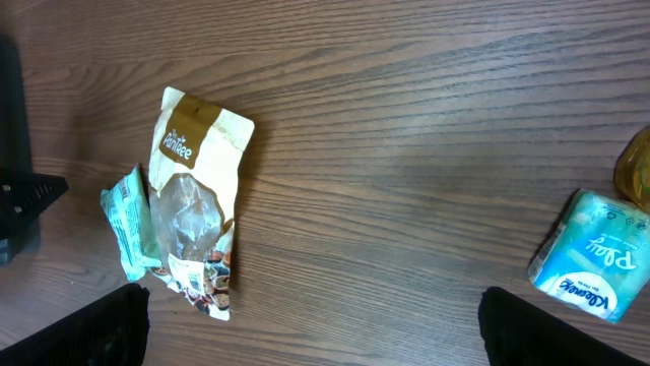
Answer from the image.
the teal packet at x=123, y=201 distance along gripper axis:
27.5 centimeters
the teal packet at x=123, y=201 horizontal side vs hand:
left
